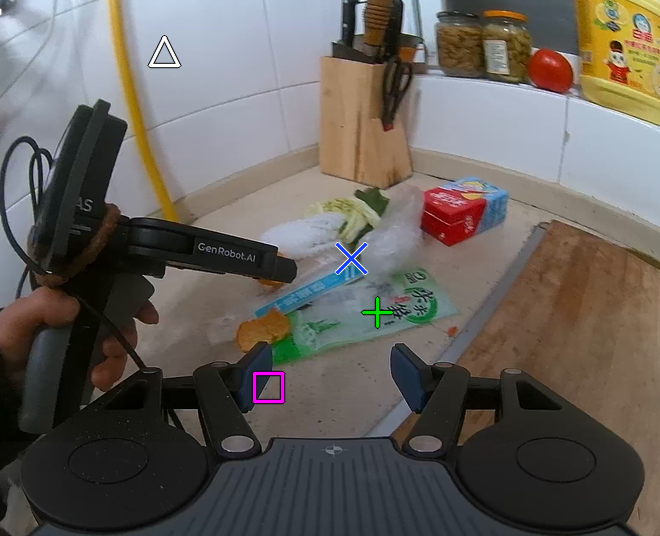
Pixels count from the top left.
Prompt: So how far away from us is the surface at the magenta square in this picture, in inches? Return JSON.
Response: {"result_in": 8.7}

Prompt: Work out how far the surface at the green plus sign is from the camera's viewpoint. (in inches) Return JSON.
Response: {"result_in": 10.4}

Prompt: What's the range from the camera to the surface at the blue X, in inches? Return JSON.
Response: {"result_in": 13.0}

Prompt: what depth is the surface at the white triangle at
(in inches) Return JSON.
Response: {"result_in": 13.8}

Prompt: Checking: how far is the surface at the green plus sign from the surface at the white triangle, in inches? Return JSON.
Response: {"result_in": 18.8}

